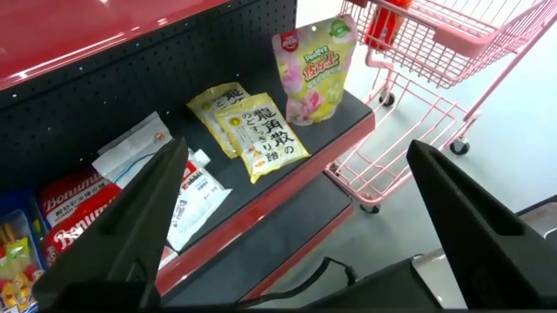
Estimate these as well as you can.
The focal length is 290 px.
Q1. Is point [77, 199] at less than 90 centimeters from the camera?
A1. yep

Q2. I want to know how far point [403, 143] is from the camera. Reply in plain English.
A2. About 118.9 centimeters from the camera.

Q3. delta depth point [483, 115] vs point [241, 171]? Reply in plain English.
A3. Point [483, 115] sits 71.6 centimeters further back.

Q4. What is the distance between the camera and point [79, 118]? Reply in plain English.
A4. Roughly 50.2 centimeters.

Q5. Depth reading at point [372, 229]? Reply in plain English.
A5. That's 100.7 centimeters.

